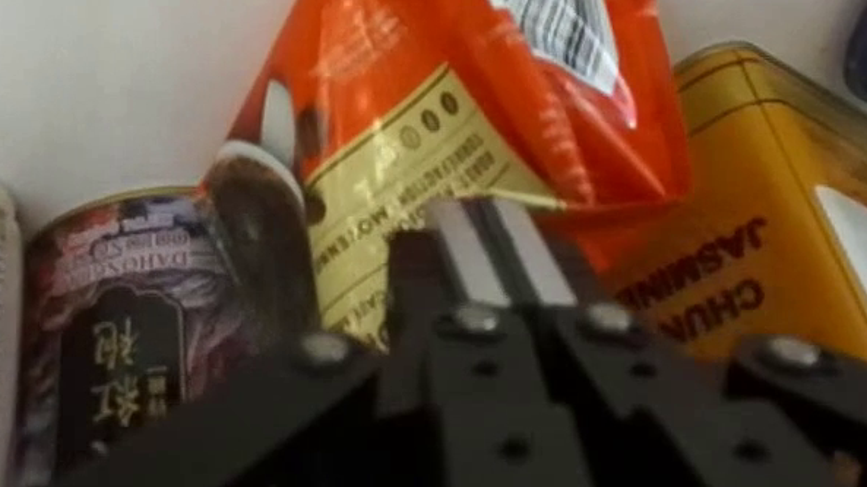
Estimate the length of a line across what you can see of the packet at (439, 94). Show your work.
Physical size ≈ 8.3 cm
Edges: (275, 156), (655, 15)
Size in the image = √((655 - 275)² + (156 - 15)²) = 405 px
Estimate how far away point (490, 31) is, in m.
0.20
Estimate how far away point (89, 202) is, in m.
0.28
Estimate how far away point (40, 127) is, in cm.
25.3
